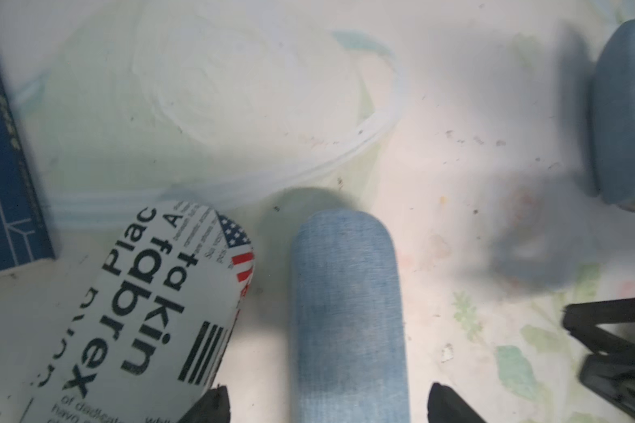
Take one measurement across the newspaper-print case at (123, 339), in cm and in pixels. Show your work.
Real size ~ 5.8 cm
Edges: (72, 318), (214, 376)
Size in pixels = sqrt((214 - 72)**2 + (376 - 318)**2) = 153 px
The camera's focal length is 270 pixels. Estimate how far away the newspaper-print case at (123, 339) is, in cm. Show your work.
Distance from the camera = focal length * real size / size in pixels = 270 * 5.8 / 153 = 10.2 cm
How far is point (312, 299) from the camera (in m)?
0.13
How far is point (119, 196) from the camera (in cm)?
14.4
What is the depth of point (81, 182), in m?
0.14
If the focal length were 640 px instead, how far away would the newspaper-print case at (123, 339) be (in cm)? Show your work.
Distance from the camera = focal length * real size / size in pixels = 640 * 5.8 / 153 = 24.3 cm
